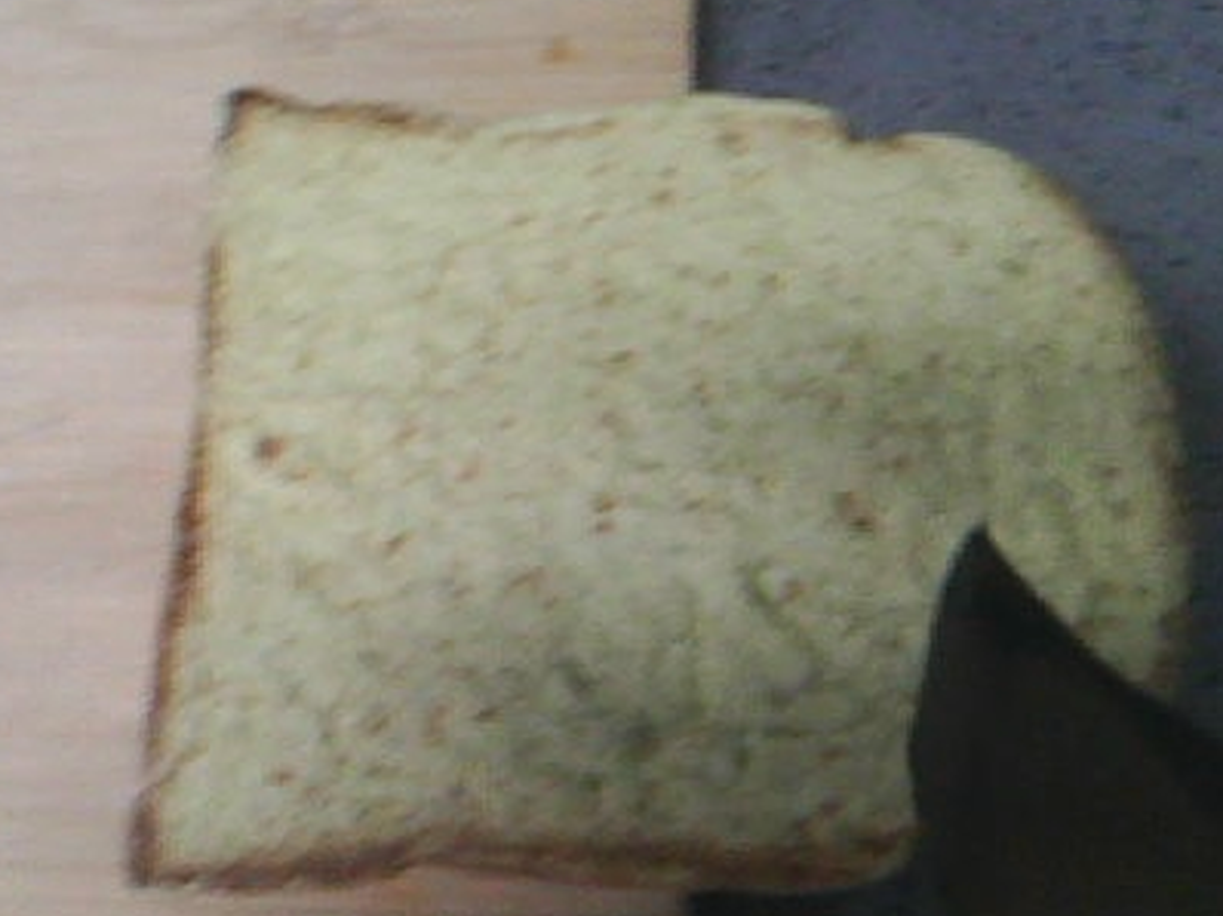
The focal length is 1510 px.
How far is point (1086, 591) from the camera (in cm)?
20.8
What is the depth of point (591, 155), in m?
0.233
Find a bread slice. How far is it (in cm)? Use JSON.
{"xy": [613, 422], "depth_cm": 22.1}
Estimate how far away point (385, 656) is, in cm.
21.4
